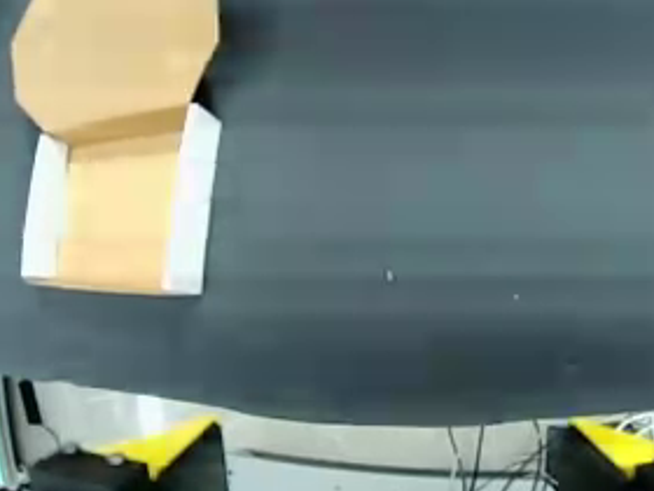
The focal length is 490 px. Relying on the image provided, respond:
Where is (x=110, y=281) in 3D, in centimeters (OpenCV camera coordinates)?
(-19.9, 3.3, 41.8)

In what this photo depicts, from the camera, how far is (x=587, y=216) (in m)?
0.29

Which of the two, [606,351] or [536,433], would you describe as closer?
[606,351]

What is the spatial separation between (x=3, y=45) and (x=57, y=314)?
42.5 cm

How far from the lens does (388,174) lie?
34.1cm

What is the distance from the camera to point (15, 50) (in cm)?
39.8

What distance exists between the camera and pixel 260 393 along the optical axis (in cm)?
35.9

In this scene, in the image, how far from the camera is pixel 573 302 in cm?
28.9

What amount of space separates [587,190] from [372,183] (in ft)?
0.49

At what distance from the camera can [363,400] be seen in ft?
1.09

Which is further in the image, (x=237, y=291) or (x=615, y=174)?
(x=237, y=291)

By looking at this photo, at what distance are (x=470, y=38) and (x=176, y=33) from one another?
0.731ft

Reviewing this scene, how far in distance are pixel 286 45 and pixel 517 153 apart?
207 millimetres

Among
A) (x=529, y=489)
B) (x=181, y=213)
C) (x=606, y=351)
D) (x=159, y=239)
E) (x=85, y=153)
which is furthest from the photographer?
(x=529, y=489)

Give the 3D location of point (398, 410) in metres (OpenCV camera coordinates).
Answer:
(0.047, 0.114, 0.322)

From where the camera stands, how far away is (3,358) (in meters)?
0.48

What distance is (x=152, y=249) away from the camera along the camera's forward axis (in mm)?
405

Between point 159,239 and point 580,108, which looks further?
point 159,239

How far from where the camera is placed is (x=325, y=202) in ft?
1.16

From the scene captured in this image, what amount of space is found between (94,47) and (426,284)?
33.8 centimetres

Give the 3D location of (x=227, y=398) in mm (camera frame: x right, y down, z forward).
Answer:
(-80, 120, 369)

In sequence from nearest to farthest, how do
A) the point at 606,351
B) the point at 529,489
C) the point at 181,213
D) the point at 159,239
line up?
the point at 606,351 < the point at 181,213 < the point at 159,239 < the point at 529,489

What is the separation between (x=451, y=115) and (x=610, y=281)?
159 mm
